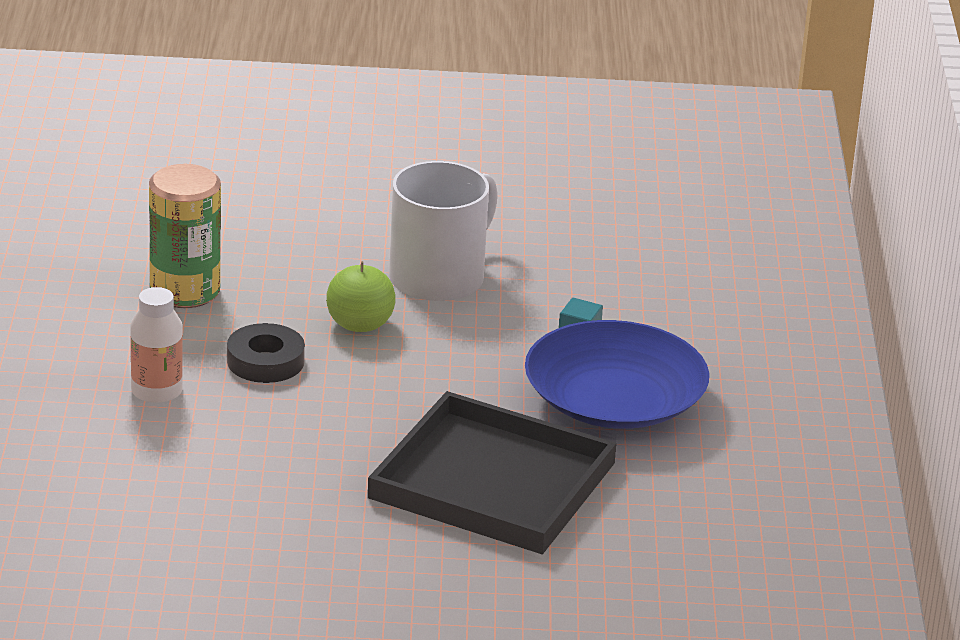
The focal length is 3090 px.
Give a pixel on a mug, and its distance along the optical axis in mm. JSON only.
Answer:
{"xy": [440, 229], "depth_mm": 2877}

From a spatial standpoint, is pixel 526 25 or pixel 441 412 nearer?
pixel 441 412

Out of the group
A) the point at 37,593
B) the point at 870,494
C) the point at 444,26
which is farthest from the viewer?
the point at 444,26

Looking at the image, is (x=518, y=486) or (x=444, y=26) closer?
(x=518, y=486)

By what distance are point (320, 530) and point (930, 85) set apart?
72.8 centimetres

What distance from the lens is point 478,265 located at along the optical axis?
292.4cm

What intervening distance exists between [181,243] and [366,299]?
17.9 cm

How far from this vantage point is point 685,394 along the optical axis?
277.9 cm

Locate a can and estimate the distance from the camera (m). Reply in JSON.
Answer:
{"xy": [185, 233], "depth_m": 2.838}

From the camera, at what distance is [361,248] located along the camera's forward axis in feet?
9.820

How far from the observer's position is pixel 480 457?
106.27 inches

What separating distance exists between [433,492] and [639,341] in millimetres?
292

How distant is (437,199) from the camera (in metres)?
2.961

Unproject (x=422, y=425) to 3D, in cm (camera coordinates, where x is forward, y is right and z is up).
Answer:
(270.3, -5.0, -9.2)

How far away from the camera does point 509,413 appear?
2.726 m

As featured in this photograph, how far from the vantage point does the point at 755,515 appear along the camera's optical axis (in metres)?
2.652

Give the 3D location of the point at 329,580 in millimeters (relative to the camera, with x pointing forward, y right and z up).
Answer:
(2544, -124, -214)

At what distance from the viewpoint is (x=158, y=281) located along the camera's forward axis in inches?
113.24

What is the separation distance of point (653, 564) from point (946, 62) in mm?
562
